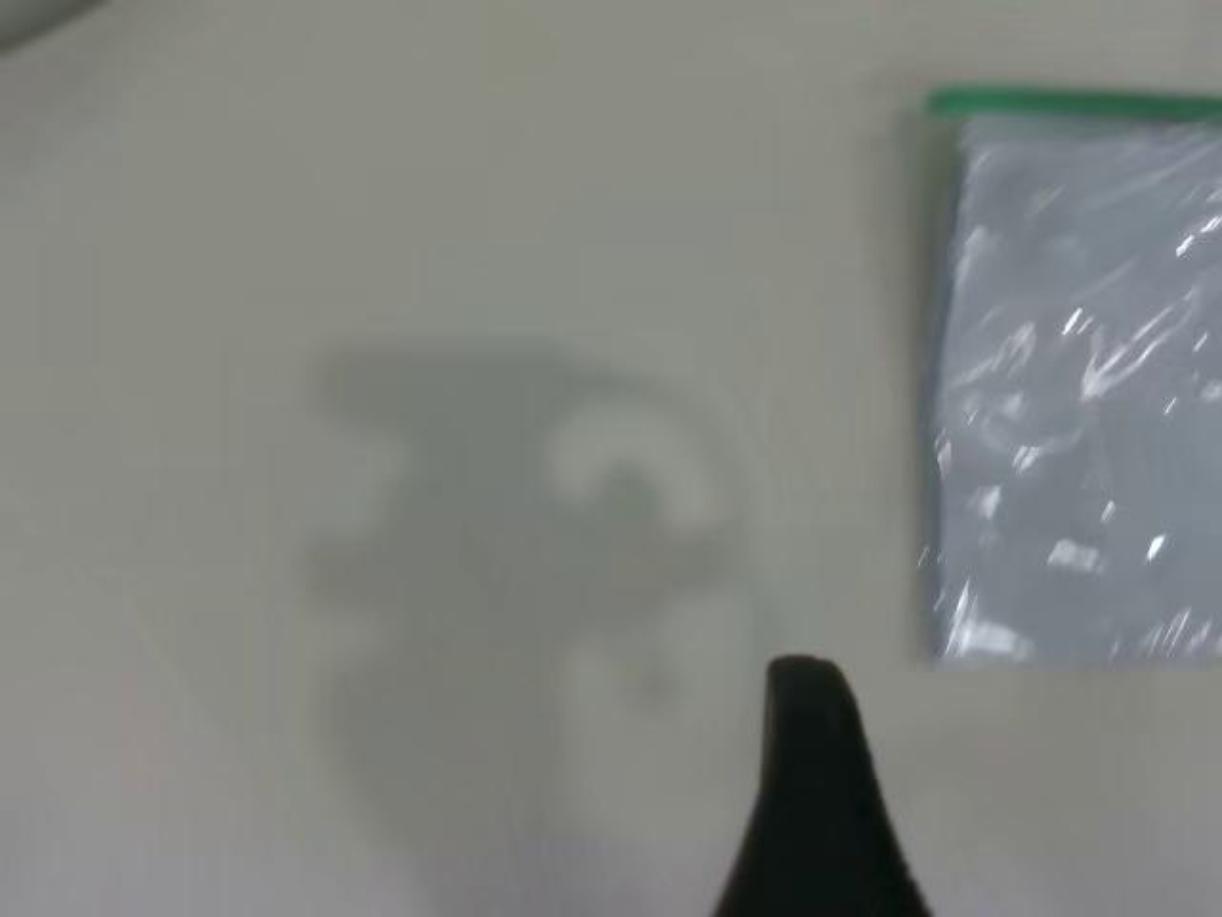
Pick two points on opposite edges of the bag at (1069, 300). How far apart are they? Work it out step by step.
Real size ≈ 24.0 cm
Edges: (1069, 90), (1069, 665)
Size in the image = 665 − 90 = 575 px
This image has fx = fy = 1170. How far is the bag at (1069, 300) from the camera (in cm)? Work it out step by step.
Depth = focal length × real size ÷ size in the image = 1170 × 24.0 ÷ 575 = 48.8 cm
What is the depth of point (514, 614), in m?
0.473
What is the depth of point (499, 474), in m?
0.470
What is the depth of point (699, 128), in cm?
47.6
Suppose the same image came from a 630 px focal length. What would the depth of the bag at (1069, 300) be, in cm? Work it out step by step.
Depth = focal length × real size ÷ size in the image = 630 × 24.0 ÷ 575 = 26.3 cm
